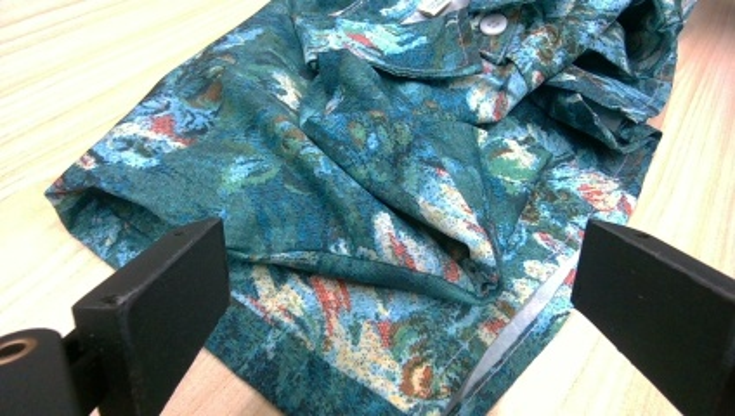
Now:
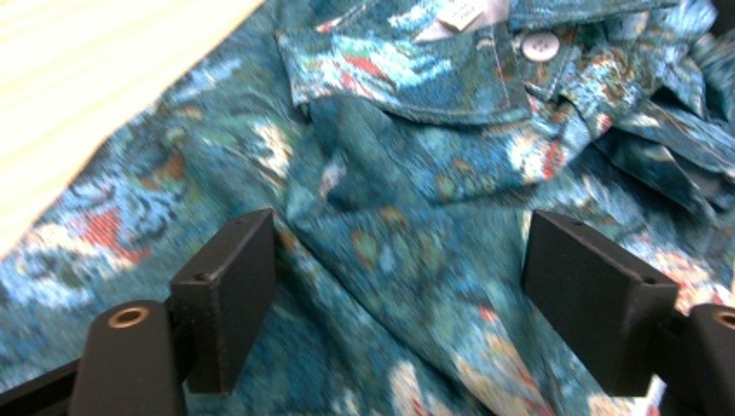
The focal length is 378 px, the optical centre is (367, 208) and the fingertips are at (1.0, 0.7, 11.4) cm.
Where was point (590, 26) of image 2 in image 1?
[530, 9]
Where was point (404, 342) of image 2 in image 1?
[383, 199]
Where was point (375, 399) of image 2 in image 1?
[361, 237]
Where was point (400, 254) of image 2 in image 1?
[381, 138]
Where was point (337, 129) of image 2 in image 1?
[338, 70]
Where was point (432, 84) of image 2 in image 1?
[411, 52]
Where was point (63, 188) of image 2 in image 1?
[135, 105]
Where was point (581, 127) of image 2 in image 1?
[520, 80]
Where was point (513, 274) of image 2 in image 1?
[464, 158]
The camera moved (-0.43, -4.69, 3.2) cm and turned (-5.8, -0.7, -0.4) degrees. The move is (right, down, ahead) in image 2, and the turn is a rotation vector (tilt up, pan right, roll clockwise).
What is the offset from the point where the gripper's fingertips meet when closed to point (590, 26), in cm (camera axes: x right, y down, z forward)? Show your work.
Same point in image 1: (530, 9)
Lens distortion: small
With the camera's turn undone = (530, 9) rotated by (5.8, 0.7, 0.4) degrees = (547, -43)
Shift in y = -43 - 26 = -69 px
Pixels from centre = -43 - 208 = -251 px
Depth = (focal length · move down - pixels from centre · move ahead) / shift = (378 · (-4.69) - (-251) · 3.2) / (-69) = (-1772.82 - (-803.2)) / (-69) = -969.62 / (-69) = 14.1 cm
Right of the camera = (x - centre x) · depth / focal length = (590 - 367) · 14.1 / 378 = 8.3 cm
Down from the camera = (y - centre y) · depth / focal length = (26 - 208) · 14.1 / 378 = -6.8 cm
From the fingertips = (right, down, depth) - fingertips = (8.3, -6.8, 14.1) - (1.0, 0.7, 11.4) = (7.3, -7.5, 2.7) cm
Would the fingertips close on that exact spot? no
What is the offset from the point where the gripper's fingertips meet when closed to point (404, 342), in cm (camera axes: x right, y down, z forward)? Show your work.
Same point in image 1: (383, 199)
Lens distortion: small
With the camera's turn undone = (383, 199) rotated by (5.8, 0.7, 0.4) degrees = (388, 161)
Shift in y = 161 - 342 = -181 px
Pixels from centre = 161 - 208 = -47 px
Depth = (focal length · move down - pixels from centre · move ahead) / shift = (378 · (-4.69) - (-47) · 3.2) / (-181) = (-1772.82 - (-150.4)) / (-181) = -1622.42 / (-181) = 9.0 cm
Right of the camera = (x - centre x) · depth / focal length = (404 - 367) · 9.0 / 378 = 0.9 cm
Down from the camera = (y - centre y) · depth / focal length = (342 - 208) · 9.0 / 378 = 3.2 cm
From the fingertips = (right, down, depth) - fingertips = (0.9, 3.2, 9.0) - (1.0, 0.7, 11.4) = (-0.1, 2.5, -2.4) cm
Would the fingertips close on that exact spot? maybe
